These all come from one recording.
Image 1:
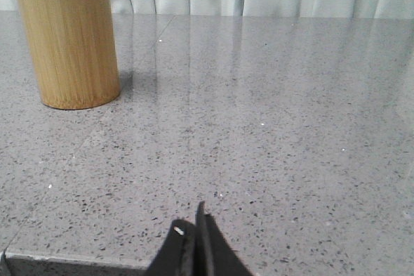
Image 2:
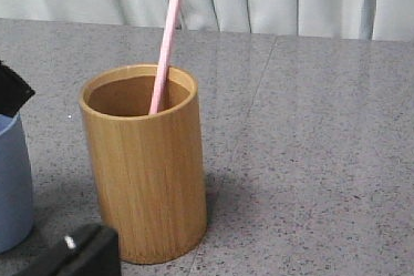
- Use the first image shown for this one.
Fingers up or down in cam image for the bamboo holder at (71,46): up
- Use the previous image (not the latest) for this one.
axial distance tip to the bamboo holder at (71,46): 21.9cm
